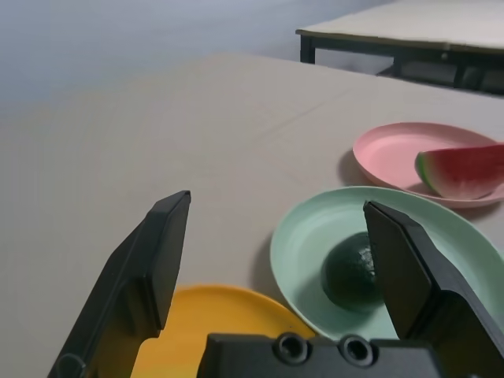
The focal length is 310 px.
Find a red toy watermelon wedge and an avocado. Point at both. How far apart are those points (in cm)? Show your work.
Red toy watermelon wedge: at (466, 172), depth ≈ 30.7 cm
Avocado: at (349, 279), depth ≈ 22.6 cm
Gap in the image plane ≈ 16.5 cm
Depth gap = 30.7 - 22.6 = 8.1 cm
Distance = sqrt(gap in the image plane^2 + depth gap^2) = sqrt(16.5^2 + 8.1^2) = 18.4 cm
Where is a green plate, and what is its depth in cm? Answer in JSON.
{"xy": [320, 222], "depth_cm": 30.5}
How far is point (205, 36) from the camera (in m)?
0.943
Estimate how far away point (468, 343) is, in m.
0.071
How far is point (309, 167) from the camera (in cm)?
40.1
